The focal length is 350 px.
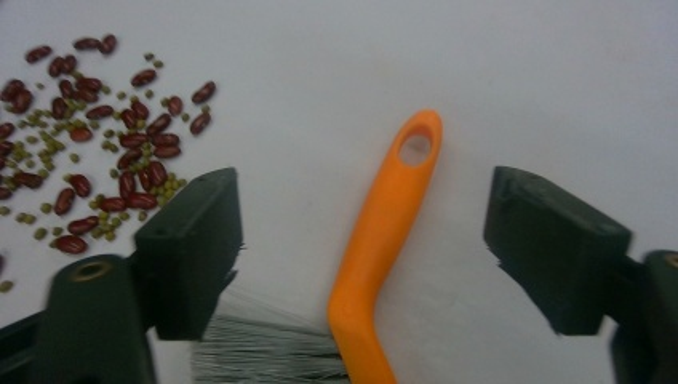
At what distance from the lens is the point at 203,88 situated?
206mm

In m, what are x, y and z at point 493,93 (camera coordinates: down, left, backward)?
(-0.057, -0.089, -0.198)

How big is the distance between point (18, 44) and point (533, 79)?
1.094ft

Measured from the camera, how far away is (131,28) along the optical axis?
235mm

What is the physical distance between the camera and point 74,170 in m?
0.19

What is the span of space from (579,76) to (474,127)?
7.4 cm

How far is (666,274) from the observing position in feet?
0.20

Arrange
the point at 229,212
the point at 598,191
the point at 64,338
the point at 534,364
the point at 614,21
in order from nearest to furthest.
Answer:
the point at 64,338 < the point at 229,212 < the point at 534,364 < the point at 598,191 < the point at 614,21

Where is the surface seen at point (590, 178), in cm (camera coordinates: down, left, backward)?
(-0.7, -12.8, -17.4)

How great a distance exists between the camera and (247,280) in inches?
6.35

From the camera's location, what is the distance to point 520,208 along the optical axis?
0.08 m

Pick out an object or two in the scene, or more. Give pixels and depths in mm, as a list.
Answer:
- handle (392,216): 154 mm

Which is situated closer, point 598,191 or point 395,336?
point 395,336

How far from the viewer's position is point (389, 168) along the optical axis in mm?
164

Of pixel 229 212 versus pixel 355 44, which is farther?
pixel 355 44

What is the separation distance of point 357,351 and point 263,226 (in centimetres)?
7.4

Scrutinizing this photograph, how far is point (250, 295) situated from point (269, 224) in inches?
1.35

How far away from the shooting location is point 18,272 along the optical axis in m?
0.17
